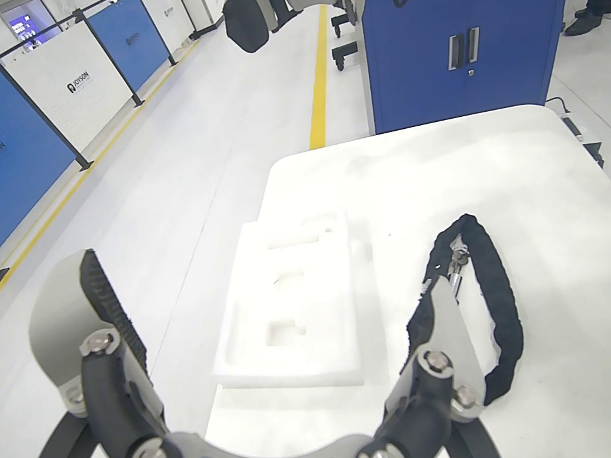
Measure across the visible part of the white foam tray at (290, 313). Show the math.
True span: about 19.9 cm
Edges: (225, 310), (354, 297)
Span in pixels = sqrt((354 - 225)^2 + (310 - 297)^2) = 130 px
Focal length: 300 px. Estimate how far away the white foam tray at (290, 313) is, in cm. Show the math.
Distance = focal length * true span / span in pixels = 300 * 19.9 / 130 = 45.9 cm
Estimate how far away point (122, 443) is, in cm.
6.5
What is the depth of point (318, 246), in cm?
51.0
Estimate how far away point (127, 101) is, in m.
3.908
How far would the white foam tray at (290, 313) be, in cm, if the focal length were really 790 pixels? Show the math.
Distance = focal length * true span / span in pixels = 790 * 19.9 / 130 = 120.9 cm
